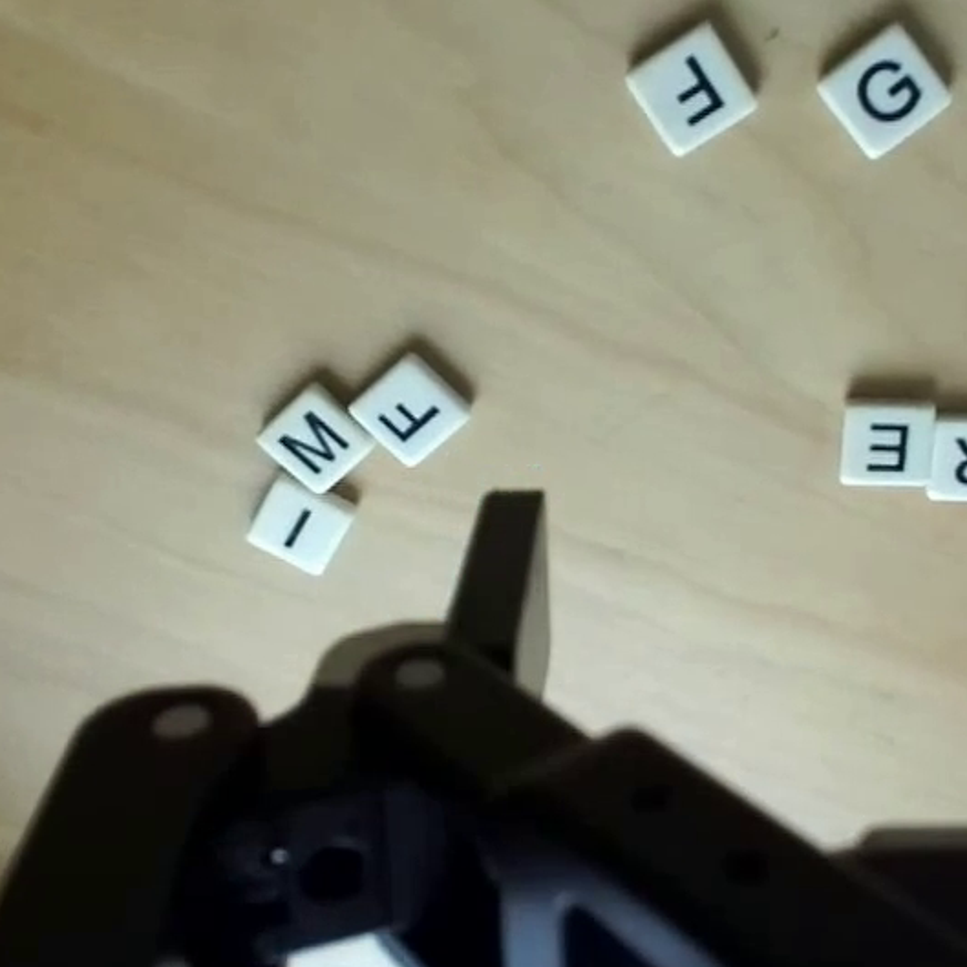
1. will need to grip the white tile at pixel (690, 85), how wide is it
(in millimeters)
19mm
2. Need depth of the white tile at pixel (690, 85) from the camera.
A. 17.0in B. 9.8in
B
